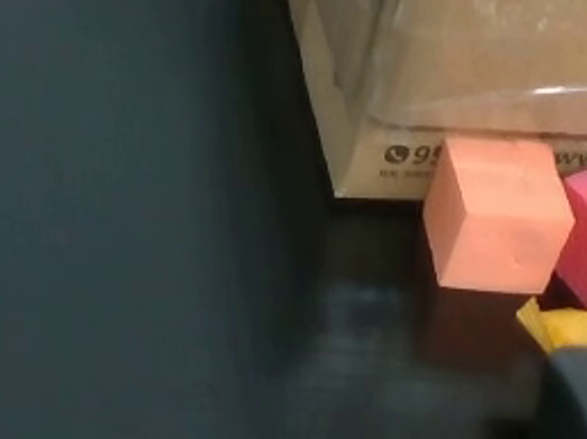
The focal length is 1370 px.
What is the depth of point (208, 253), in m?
0.45
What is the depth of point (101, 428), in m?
0.39
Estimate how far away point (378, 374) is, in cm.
41.8
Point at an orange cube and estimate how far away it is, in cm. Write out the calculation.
Pixel: (494, 214)
Endpoints: (493, 289), (503, 139)
Size in the image = sqrt((503 - 493)**2 + (289 - 139)**2) = 150 px
Physical size ~ 4.9 cm
Depth = focal length * physical size / size in the image = 1370 * 4.9 / 150 = 44.8 cm
